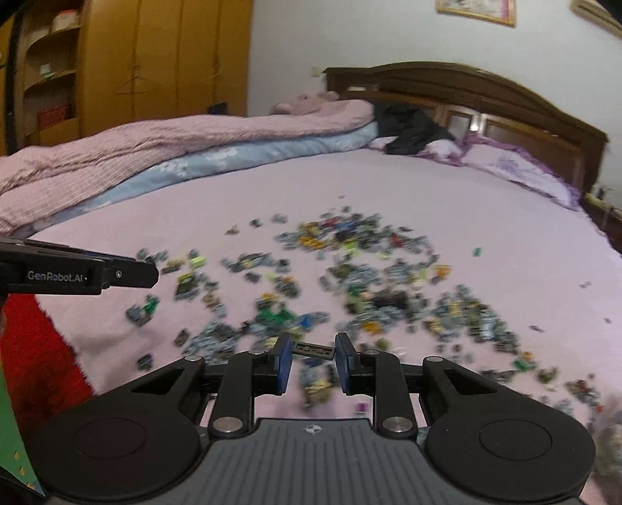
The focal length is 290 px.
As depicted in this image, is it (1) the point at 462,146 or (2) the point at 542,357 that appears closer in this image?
(2) the point at 542,357

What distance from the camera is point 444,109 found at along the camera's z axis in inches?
61.71

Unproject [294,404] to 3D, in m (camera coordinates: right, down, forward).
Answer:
(-0.014, 0.093, 0.187)

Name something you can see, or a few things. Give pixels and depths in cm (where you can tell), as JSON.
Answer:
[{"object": "scattered bricks", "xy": [350, 280], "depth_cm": 32.6}, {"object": "dark studded plate", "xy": [314, 350]}]

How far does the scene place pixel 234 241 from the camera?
1.274 feet

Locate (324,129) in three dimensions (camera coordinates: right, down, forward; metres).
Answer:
(0.045, -0.647, 1.207)

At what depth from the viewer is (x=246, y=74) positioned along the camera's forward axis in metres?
2.33

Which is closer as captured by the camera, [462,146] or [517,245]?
[517,245]

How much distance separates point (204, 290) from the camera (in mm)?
288

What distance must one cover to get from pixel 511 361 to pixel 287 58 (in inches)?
109.77

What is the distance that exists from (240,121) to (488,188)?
3.074 ft

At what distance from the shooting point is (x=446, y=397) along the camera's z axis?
6.3cm

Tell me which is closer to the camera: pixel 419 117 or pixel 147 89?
pixel 419 117

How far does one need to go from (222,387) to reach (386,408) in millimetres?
45

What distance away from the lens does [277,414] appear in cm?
17.8

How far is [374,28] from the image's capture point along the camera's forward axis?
62.37 inches

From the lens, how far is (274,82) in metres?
2.29

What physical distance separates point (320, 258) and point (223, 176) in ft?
1.69
